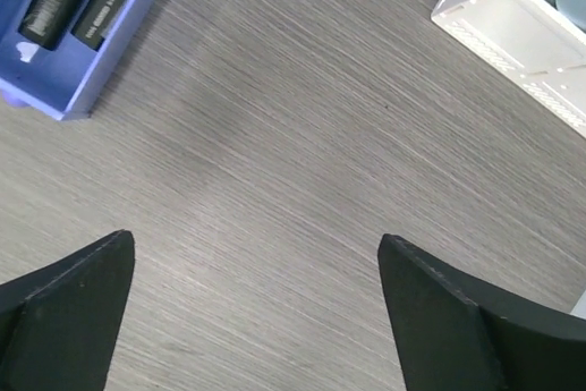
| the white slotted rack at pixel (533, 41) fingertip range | 0.254 m |
